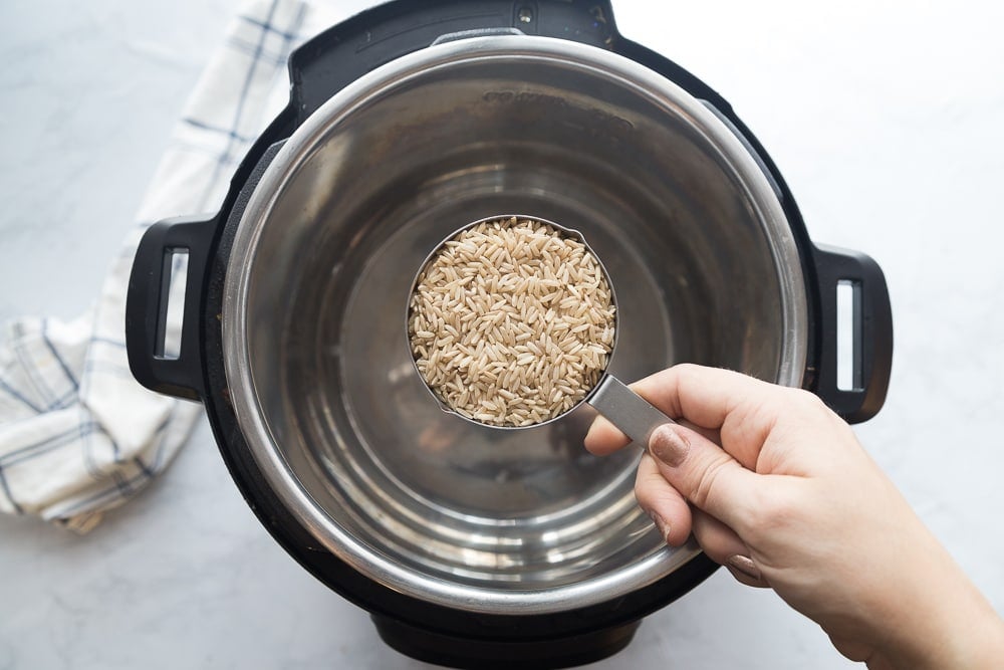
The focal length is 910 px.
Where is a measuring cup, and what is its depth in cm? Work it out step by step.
Position in the image: (605, 387)
Edge pixels: (437, 244), (650, 433)
Span in pixels = √((650 − 437)² + (433 − 244)²) = 285 px
Physical span ≈ 10.7 cm
Distance from the camera = focal length × physical span / span in pixels = 910 × 10.7 / 285 = 34.2 cm
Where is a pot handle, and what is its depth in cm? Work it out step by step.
Position in the image: (154, 305)
Edge pixels: (162, 392), (178, 217)
Span in pixels = √((178 − 162)² + (392 − 217)²) = 176 px
Physical span ≈ 7.0 cm
Distance from the camera = focal length × physical span / span in pixels = 910 × 7.0 / 176 = 36.2 cm
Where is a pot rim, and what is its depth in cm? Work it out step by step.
Position in the image: (286, 176)
Edge pixels: (318, 541), (656, 75)
Span in pixels = √((656 − 318)² + (541 − 75)²) = 576 px
Physical span ≈ 21.9 cm
Distance from the camera = focal length × physical span / span in pixels = 910 × 21.9 / 576 = 34.6 cm
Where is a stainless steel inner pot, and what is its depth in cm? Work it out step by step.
Position in the image: (375, 248)
Edge pixels: (323, 545), (657, 75)
Span in pixels = √((657 − 323)² + (545 − 75)²) = 577 px
Physical span ≈ 26.4 cm
Distance from the camera = focal length × physical span / span in pixels = 910 × 26.4 / 577 = 41.6 cm
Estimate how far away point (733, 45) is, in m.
0.476
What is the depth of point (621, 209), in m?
0.446
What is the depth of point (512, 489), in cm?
44.2
